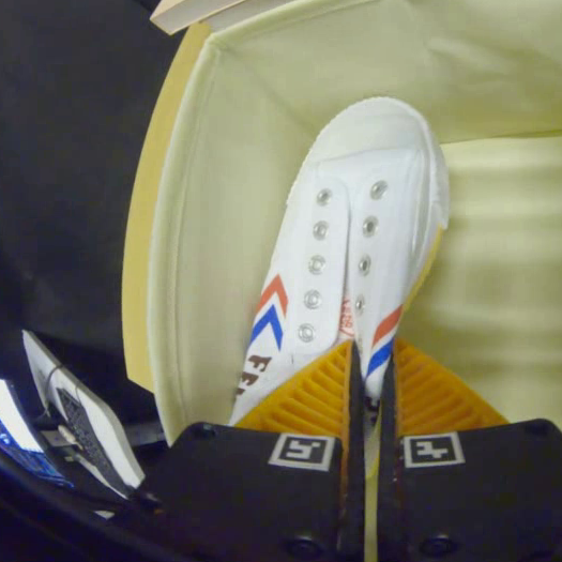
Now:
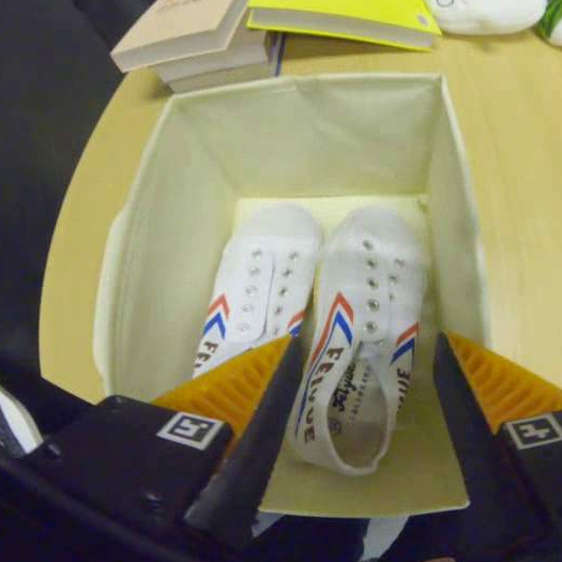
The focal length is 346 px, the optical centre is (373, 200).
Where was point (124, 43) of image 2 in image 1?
[165, 2]
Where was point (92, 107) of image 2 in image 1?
[151, 82]
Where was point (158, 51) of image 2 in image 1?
[206, 2]
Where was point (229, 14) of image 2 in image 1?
out of view
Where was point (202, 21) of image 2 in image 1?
out of view
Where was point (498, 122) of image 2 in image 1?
out of view
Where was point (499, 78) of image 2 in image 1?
out of view
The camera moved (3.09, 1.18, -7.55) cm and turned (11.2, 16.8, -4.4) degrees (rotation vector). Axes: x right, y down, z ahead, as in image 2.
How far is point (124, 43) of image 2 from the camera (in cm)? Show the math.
Match in image 1: (165, 2)
Lens distortion: too large to triangulate
Depth ≈ 30.9 cm
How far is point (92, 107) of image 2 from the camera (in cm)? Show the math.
Match in image 1: (151, 82)
Lens distortion: too large to triangulate
Depth ≈ 57.7 cm
